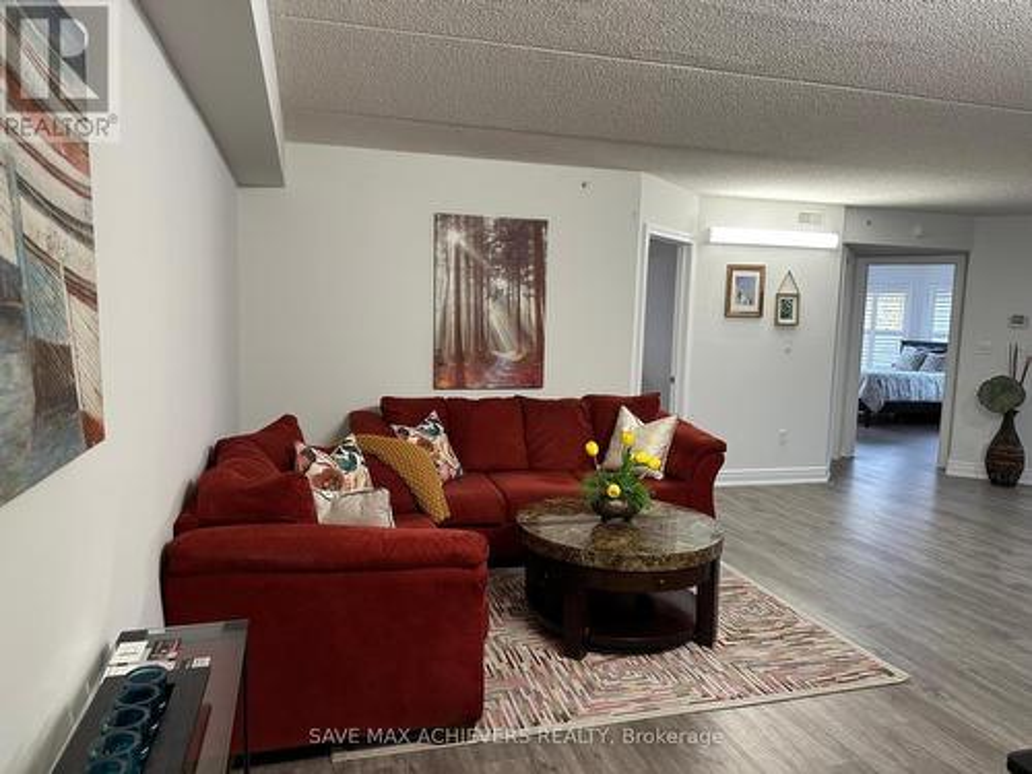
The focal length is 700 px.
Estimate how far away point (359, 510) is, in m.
2.717
